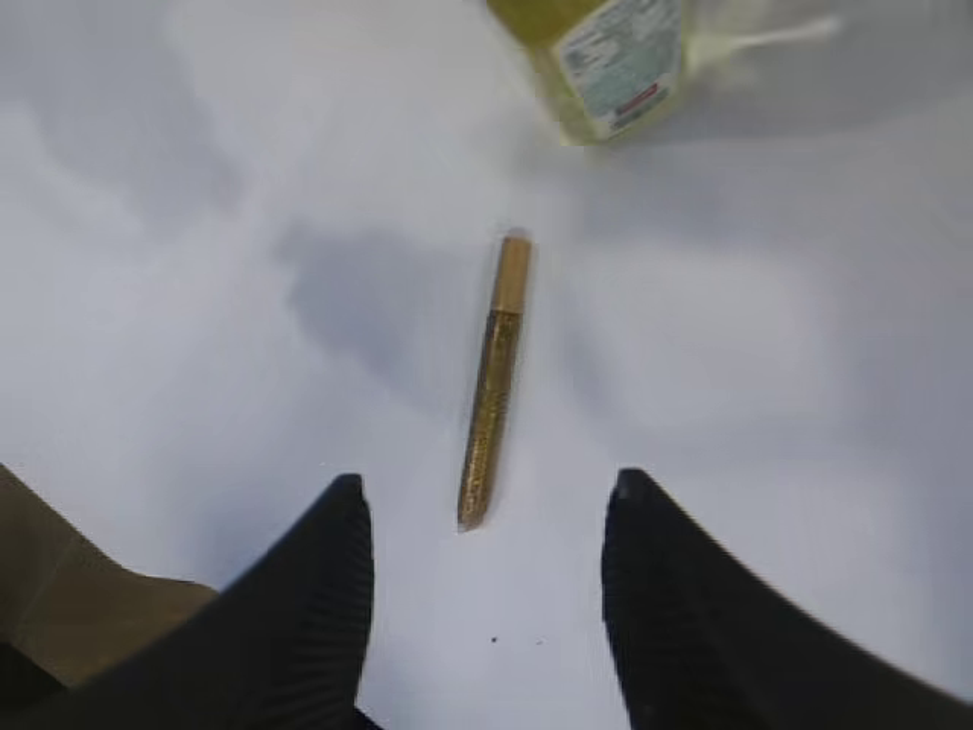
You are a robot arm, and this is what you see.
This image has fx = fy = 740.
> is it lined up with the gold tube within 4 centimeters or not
no
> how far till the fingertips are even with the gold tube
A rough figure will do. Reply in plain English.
Looks like 19 centimeters.
